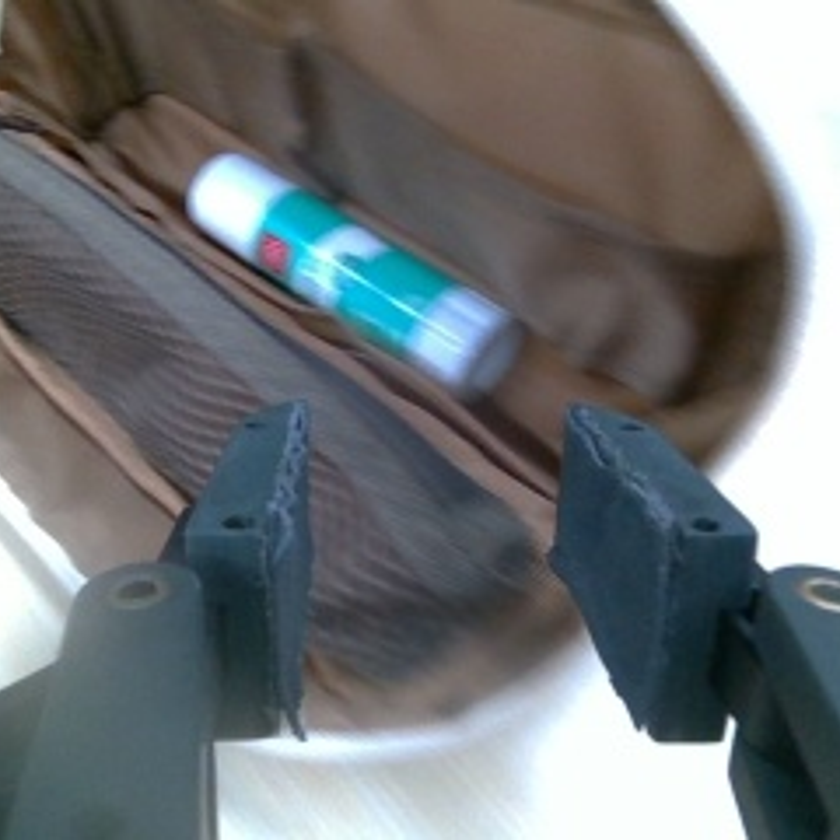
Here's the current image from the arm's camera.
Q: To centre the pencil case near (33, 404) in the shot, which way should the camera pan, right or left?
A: Left
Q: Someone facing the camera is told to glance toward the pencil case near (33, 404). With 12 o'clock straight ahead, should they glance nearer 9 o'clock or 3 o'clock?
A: 3 o'clock
